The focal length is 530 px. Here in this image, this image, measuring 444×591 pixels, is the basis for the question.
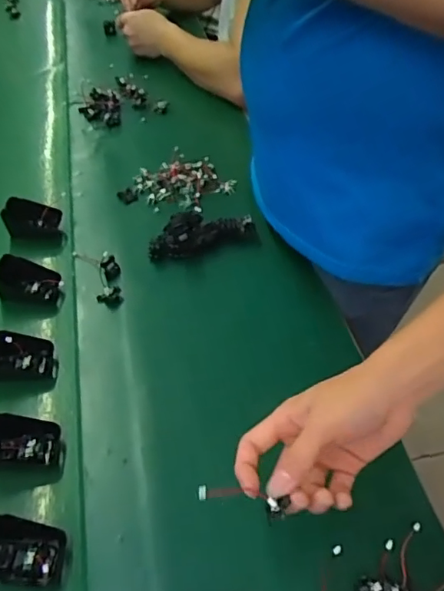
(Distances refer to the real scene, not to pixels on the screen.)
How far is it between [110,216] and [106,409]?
0.960 ft

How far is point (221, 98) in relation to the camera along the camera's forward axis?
938 millimetres

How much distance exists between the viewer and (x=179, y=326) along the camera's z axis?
1.891 ft

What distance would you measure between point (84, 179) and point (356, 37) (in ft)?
1.44

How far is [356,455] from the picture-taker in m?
0.41

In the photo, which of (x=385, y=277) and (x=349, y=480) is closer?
(x=349, y=480)

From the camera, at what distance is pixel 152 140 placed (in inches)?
33.78

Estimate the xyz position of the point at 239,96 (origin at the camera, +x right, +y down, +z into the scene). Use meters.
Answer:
(0.030, -0.347, 0.911)

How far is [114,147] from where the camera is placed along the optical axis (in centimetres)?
82.9

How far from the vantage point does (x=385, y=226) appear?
547 mm

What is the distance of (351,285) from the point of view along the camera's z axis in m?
0.60

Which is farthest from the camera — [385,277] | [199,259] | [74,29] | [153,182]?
[74,29]

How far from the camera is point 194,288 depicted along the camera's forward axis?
0.61m

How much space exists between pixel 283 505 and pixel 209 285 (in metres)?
0.29

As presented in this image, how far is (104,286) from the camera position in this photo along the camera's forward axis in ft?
2.00

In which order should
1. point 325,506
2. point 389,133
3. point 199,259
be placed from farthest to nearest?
point 199,259, point 389,133, point 325,506

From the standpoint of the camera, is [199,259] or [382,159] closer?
[382,159]

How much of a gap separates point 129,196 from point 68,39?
0.52 m

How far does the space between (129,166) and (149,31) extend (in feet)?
1.05

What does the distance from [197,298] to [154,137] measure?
38.0 centimetres

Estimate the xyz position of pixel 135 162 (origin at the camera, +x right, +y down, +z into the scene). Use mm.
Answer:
(-134, -207, 816)

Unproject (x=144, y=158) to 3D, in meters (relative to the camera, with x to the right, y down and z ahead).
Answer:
(-0.122, -0.216, 0.828)

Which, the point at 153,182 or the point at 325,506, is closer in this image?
the point at 325,506
